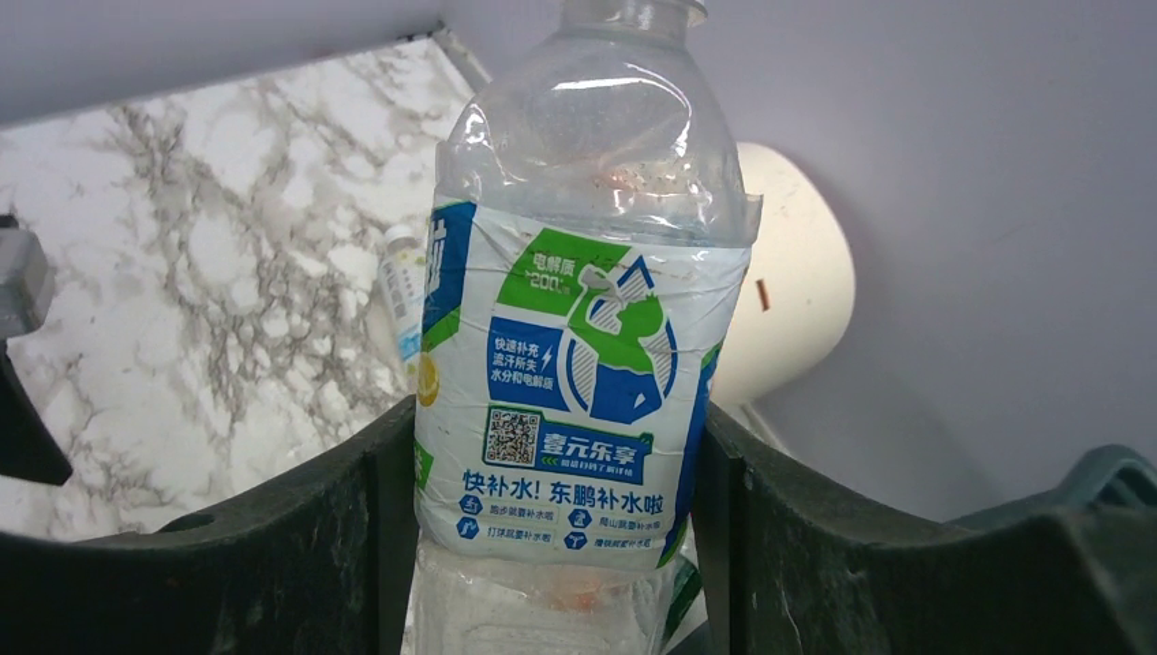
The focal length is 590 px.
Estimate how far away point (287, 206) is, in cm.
59.9
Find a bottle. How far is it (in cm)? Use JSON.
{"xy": [596, 217], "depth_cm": 10.3}
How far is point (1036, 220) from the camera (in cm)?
38.1
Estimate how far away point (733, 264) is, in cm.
11.1
